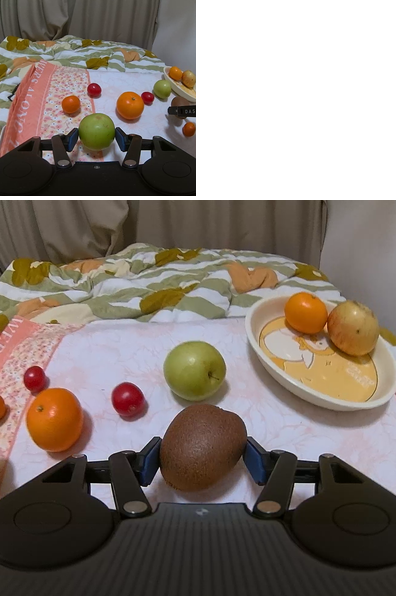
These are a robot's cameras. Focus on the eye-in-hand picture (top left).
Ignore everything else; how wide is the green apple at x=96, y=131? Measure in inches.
1.9 inches

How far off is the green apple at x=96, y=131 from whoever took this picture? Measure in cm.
13.1 centimeters

